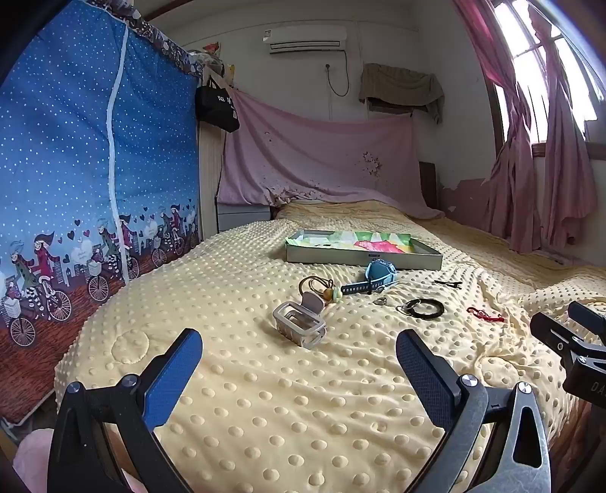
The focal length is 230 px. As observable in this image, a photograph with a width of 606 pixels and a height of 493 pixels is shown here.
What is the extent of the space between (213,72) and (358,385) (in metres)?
2.06

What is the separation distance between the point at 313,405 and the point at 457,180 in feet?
6.70

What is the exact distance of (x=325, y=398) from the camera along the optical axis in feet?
0.58

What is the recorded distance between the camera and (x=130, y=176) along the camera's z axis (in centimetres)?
71.9

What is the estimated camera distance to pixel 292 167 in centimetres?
176.3

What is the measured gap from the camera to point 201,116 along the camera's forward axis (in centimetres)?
118.9

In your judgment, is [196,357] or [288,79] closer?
[196,357]

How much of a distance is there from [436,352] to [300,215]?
49.80 inches

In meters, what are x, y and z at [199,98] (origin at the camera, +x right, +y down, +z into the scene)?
(-0.647, -1.068, 1.124)

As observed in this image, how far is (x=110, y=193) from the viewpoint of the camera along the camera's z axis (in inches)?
24.46

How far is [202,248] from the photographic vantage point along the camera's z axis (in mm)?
583

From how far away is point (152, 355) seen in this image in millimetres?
184

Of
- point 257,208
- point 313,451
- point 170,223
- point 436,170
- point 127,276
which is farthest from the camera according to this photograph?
point 436,170

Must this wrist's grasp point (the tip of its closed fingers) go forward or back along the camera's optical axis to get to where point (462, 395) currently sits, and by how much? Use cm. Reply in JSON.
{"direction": "back", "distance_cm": 7.5}

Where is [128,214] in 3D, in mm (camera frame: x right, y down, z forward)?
(-676, -198, 729)

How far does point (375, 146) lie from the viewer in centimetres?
181.9

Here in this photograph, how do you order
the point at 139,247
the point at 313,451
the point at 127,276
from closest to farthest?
the point at 313,451 < the point at 127,276 < the point at 139,247

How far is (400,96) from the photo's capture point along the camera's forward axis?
1.57 meters

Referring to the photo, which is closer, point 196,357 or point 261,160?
point 196,357

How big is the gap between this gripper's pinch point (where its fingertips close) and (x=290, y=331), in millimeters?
132

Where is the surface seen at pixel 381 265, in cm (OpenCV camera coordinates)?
(15.1, 0.1, 41.2)

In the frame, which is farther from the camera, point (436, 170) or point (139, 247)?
point (436, 170)

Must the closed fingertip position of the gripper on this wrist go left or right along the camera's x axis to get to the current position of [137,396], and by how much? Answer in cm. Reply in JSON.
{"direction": "left", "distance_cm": 5.4}

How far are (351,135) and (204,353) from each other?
2116 millimetres

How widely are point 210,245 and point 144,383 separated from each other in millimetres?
567

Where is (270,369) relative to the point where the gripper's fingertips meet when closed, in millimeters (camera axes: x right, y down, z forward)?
(-28, 67, 79)

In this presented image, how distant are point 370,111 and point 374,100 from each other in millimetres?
127
